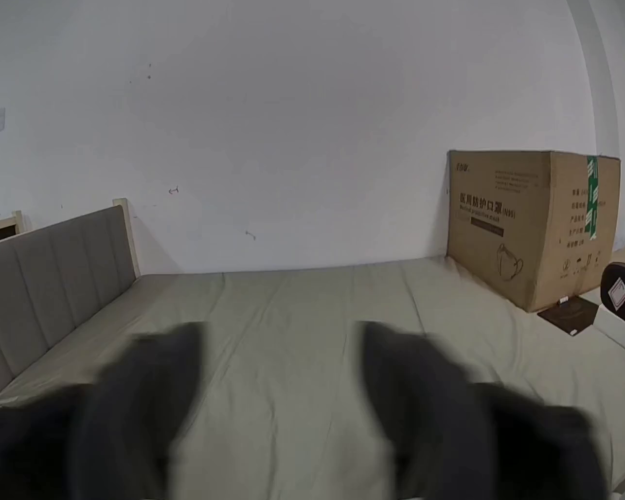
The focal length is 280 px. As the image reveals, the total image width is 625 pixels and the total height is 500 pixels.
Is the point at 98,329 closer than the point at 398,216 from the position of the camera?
Yes

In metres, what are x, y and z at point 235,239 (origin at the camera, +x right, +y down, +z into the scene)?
(-0.334, -0.044, 1.173)

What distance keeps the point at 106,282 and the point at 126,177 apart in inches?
19.63

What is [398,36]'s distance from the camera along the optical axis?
947 mm

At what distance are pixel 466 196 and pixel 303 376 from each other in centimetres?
95.5

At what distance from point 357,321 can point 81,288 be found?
0.930 meters

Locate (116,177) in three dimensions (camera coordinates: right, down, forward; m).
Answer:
(-0.914, -0.316, 1.041)

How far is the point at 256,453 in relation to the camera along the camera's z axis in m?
0.390

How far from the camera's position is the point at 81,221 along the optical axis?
0.754 metres

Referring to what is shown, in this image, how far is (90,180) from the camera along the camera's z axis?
40.47 inches

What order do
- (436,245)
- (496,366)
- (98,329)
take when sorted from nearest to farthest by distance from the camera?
(496,366), (98,329), (436,245)

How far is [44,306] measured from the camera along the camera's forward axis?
1.816 ft

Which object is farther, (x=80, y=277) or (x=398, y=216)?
(x=398, y=216)

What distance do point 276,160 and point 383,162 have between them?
1.509ft

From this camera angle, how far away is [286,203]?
1.145 m

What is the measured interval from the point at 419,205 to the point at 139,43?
1.518m

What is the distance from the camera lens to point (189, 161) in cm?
105.7

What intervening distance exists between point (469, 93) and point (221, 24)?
118.8 cm

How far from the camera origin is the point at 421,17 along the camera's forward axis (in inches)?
35.96

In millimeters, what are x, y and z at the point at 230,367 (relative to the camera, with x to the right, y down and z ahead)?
(-186, 286, 607)

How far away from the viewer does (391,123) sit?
3.524 feet

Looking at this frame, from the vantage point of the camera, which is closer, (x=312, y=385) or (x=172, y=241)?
(x=312, y=385)

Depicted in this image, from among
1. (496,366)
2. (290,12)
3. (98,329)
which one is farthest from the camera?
(290,12)
